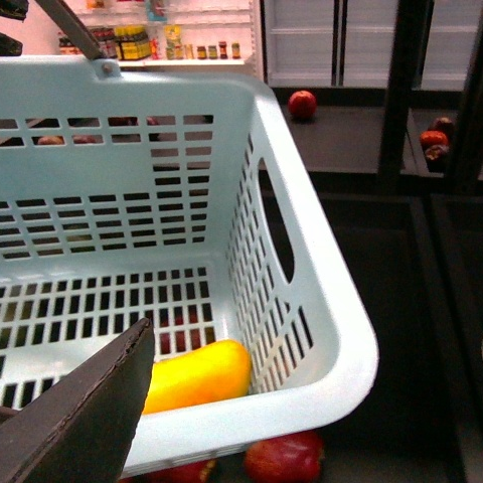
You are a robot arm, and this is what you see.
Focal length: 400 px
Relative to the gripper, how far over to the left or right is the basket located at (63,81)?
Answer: For the basket located at (63,81): 6.8in left.
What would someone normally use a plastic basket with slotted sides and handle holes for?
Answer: It is normally used for carrying or storing items such as groceries.
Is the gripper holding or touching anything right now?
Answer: The dark gripper parts overlap the basket in view, but it isn't clear whether they are actually gripping or touching it.
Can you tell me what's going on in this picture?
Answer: A pale plastic basket with a yellow, mango-like item inside is tilted above dark crates holding some red fruit, with shelves of jars and bottles in the background.
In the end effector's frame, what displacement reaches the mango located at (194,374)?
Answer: 3.0in left, 6.6in down and 5.4in forward to reach the mango located at (194,374).
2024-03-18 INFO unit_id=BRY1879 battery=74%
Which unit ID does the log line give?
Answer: BRY1879
